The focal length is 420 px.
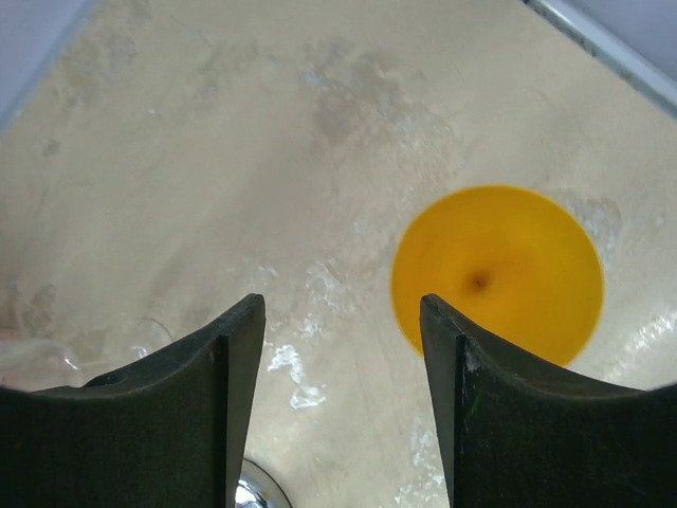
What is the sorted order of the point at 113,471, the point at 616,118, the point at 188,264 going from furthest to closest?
the point at 188,264 → the point at 616,118 → the point at 113,471

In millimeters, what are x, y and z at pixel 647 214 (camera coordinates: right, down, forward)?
(217, -33, 295)

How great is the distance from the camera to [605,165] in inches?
11.93

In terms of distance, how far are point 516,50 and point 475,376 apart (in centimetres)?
31.9

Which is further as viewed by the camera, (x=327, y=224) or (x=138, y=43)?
(x=138, y=43)

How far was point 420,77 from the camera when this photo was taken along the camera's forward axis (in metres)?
0.342

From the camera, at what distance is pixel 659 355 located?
29.0cm

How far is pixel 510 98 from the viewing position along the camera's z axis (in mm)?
323

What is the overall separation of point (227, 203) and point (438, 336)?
30.9cm

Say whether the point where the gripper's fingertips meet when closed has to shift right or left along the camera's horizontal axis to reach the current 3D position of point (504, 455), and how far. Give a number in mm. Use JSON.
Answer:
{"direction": "right", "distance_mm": 29}

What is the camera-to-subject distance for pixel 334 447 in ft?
1.162

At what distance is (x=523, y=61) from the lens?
32.1cm

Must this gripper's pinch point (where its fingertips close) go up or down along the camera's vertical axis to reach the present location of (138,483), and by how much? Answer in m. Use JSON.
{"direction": "down", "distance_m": 0.019}

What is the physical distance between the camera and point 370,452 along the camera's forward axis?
0.345m

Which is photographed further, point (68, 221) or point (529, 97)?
point (68, 221)

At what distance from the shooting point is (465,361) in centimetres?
9.5

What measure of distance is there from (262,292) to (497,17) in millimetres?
301

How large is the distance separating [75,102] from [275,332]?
0.337 m

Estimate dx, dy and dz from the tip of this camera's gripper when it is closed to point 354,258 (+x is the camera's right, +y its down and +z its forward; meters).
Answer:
(0.009, -0.017, 0.204)

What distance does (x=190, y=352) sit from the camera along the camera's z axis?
0.306 ft

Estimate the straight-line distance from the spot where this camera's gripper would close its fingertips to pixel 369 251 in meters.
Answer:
0.203

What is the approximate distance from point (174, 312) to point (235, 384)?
323 millimetres

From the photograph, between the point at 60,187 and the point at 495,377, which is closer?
the point at 495,377

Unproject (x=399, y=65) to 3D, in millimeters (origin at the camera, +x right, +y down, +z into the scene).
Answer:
(45, -163, 347)

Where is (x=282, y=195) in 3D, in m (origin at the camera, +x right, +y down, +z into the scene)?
(-0.056, -0.058, 0.373)

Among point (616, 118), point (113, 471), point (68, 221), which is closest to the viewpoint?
point (113, 471)

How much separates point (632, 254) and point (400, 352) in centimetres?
18.6
